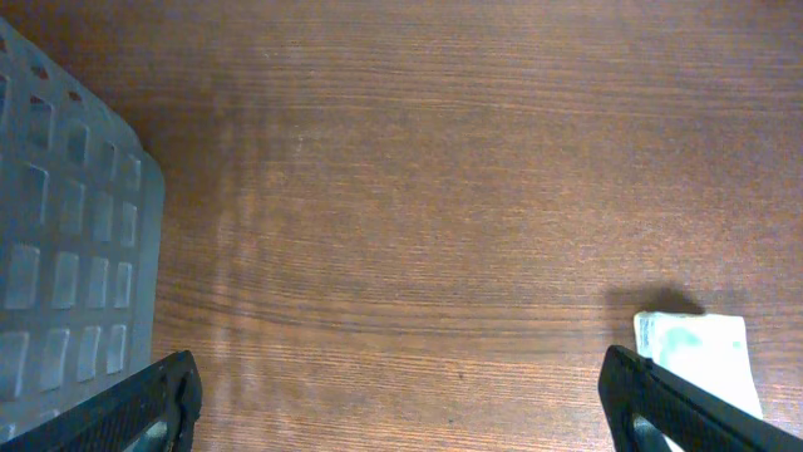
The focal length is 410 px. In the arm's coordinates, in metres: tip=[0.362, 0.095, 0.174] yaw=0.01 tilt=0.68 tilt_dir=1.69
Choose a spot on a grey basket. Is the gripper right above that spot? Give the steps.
Grey basket: pixel (82, 182)
Spot straight below the gripper: (425, 336)
Error right in the picture ≈ -0.181 m
Error up in the picture ≈ 0.081 m
Picture right, in the arm's axes = (cos(yaw), sin(yaw)) = (cos(0.01), sin(0.01)) = (1.000, 0.010)
Picture up, in the arm's axes = (-sin(yaw), cos(yaw)) = (-0.010, 1.000)
Move = error right × picture right + error up × picture up = -0.181 × (1.000, 0.010) + 0.081 × (-0.010, 1.000) = (-0.182, 0.079) m
New position = tip + move = (0.362, 0.095) + (-0.182, 0.079) = (0.180, 0.174) m
Length of the move = √((-0.182)² + 0.079²) = 0.198 m
Lined up (within 0.02 m)? 0.198 ≥ 0.02, so no
